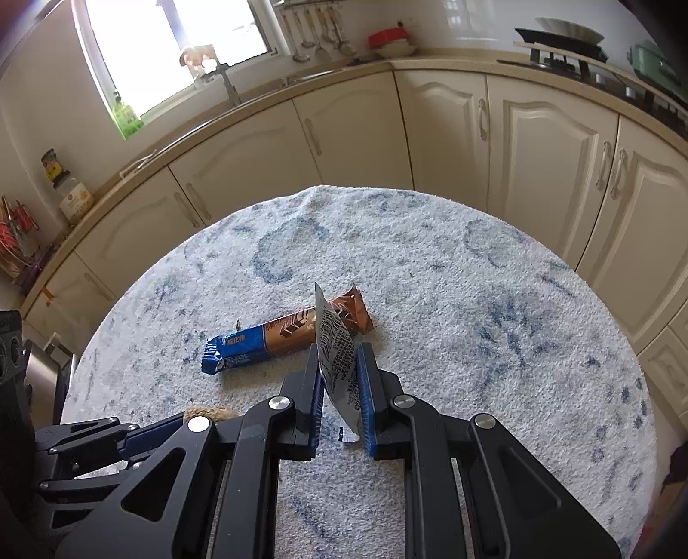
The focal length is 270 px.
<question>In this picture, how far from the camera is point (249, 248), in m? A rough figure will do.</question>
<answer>0.23 m</answer>
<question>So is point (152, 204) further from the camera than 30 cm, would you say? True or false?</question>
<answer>True</answer>
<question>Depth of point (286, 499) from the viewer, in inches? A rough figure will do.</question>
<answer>4 in</answer>
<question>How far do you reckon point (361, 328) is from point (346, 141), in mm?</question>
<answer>845 mm</answer>
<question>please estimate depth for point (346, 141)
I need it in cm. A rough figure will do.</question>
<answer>82 cm</answer>
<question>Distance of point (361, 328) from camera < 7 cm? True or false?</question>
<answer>False</answer>
